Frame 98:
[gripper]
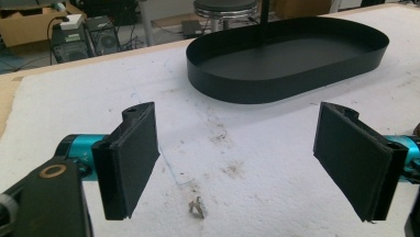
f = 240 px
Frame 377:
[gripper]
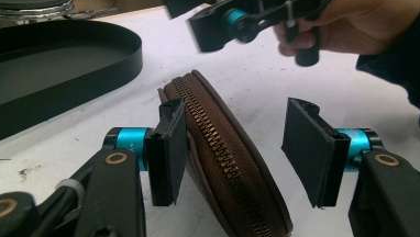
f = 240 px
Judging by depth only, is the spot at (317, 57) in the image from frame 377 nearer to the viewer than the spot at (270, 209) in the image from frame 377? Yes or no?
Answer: no
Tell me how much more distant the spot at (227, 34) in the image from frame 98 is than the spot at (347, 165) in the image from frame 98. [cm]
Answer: Approximately 27.6 cm.
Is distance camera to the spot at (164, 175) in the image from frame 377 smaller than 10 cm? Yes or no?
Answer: yes
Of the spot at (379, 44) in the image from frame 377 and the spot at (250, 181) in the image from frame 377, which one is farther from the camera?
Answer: The spot at (379, 44) in the image from frame 377 is the more distant one.
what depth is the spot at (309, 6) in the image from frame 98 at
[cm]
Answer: Its depth is about 230.9 cm.
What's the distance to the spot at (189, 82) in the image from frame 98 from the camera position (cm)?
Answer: Approximately 30.2 cm.
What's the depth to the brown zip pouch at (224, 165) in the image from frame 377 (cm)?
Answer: Maybe 8.6 cm.
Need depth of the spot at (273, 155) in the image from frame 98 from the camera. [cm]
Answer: Estimated at 20.4 cm.
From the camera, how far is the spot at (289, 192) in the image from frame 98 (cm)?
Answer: About 17.5 cm from the camera.
